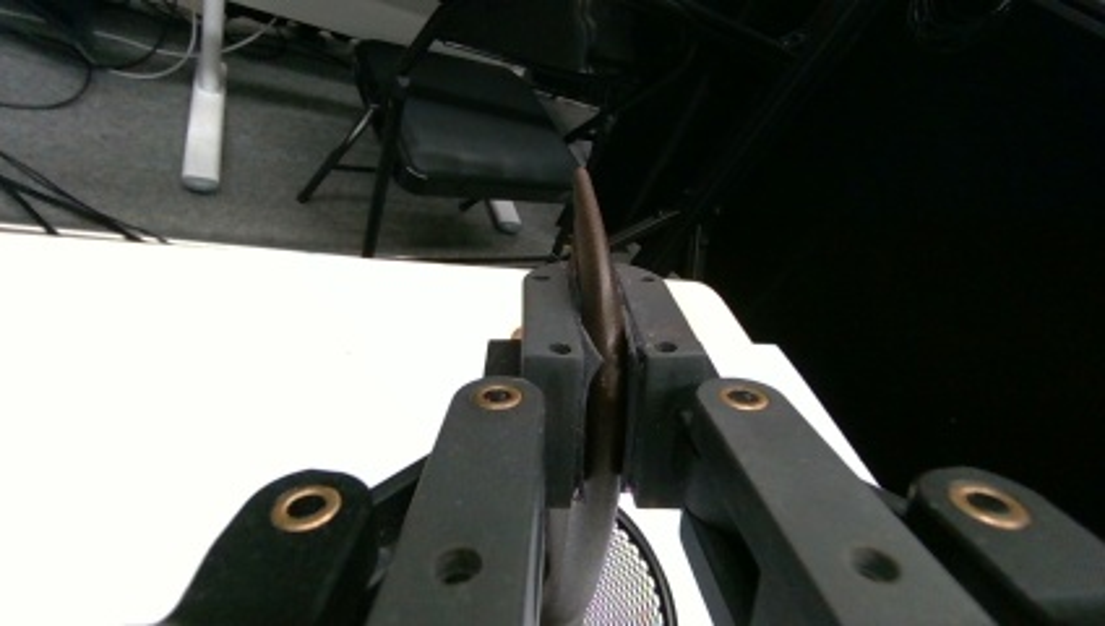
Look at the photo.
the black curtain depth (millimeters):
1030
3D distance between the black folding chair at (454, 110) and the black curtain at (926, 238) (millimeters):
889
